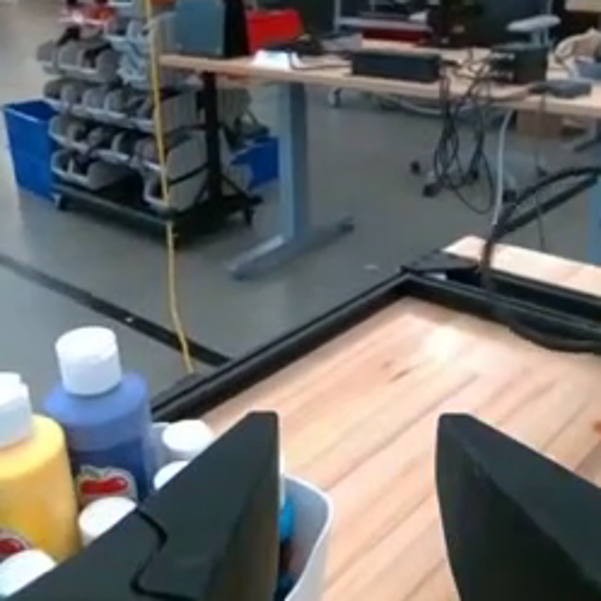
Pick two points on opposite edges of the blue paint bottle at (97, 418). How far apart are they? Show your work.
Real span ≈ 8.0 cm
Endpoints: (86, 328), (107, 496)
Span in the image = sqrt((107 - 86)^2 + (496 - 328)^2) = 169 px
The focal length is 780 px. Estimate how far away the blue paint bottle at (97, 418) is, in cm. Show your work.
Depth = focal length * real span / span in the image = 780 * 8.0 / 169 = 36.9 cm
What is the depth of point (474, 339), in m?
0.702
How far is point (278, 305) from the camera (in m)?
2.704
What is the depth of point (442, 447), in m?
0.101
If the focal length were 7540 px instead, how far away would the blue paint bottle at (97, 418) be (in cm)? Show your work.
Depth = focal length * real span / span in the image = 7540 * 8.0 / 169 = 356.9 cm
